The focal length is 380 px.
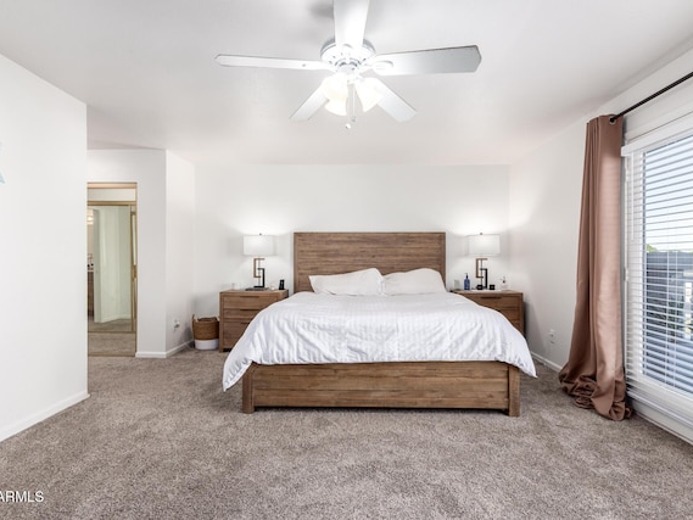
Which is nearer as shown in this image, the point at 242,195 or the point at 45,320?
the point at 45,320

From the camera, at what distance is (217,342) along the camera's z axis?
4.81m

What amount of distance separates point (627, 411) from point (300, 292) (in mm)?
3249

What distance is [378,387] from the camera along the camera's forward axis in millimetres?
2804

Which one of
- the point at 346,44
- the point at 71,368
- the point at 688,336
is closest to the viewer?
the point at 346,44

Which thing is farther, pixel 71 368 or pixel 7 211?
pixel 71 368

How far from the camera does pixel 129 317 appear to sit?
21.8 ft

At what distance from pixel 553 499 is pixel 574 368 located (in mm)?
1722

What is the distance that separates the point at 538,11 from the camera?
1.90m

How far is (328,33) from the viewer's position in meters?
2.08

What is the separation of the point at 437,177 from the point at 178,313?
379 cm

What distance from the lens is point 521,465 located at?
210 centimetres

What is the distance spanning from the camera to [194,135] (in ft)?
12.8

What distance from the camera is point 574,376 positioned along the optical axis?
3237mm

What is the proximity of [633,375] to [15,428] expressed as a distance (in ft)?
14.0

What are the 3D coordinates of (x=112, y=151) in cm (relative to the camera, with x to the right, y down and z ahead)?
(-273, -126, 443)

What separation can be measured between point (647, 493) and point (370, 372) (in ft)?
5.37

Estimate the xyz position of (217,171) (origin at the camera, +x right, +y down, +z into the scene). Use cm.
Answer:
(-175, -120, 515)

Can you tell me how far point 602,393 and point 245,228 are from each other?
14.0 ft

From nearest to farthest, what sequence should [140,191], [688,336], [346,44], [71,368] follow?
[346,44] < [688,336] < [71,368] < [140,191]

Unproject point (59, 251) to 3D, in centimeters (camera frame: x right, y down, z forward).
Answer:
(-217, -6, 287)

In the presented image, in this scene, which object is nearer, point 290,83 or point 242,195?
point 290,83

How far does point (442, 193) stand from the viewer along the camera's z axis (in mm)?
5108
